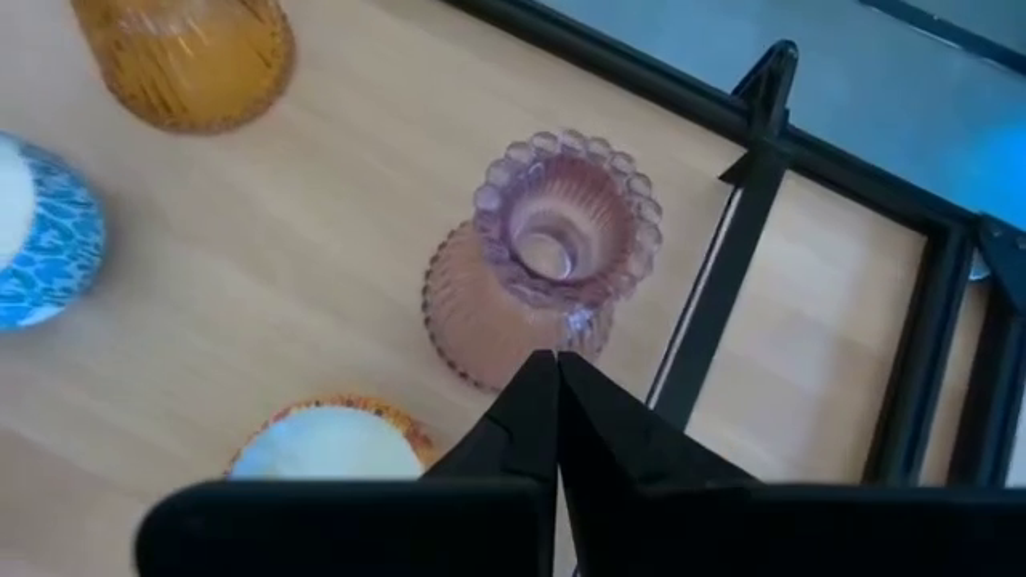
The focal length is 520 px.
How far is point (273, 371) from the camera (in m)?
0.18
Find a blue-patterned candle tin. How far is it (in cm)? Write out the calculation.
Pixel: (40, 209)
Edges: (52, 154), (52, 316)
Size in pixels = 316 - 154 = 162 px
Physical size ~ 5.0 cm
Depth = focal length * physical size / size in pixels = 520 * 5.0 / 162 = 16.0 cm
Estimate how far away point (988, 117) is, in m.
1.47
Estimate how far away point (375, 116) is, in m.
0.20
